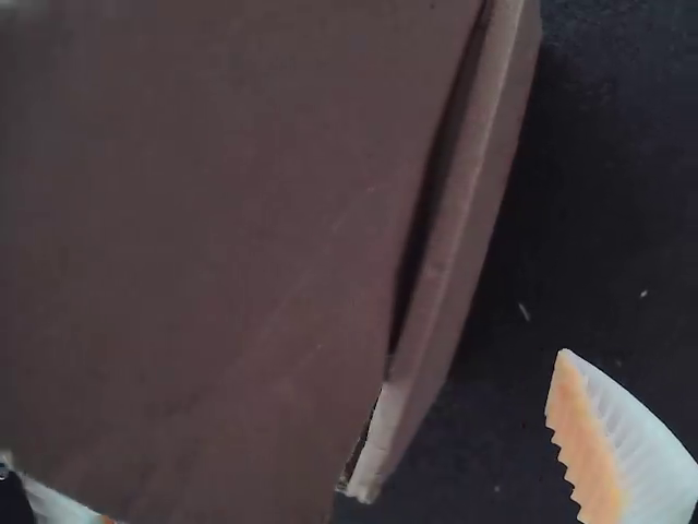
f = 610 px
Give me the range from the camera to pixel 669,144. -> 174 mm
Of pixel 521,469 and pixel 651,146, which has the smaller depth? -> Pixel 651,146
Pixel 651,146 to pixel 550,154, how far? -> 37 mm
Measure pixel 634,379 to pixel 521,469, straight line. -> 54 mm
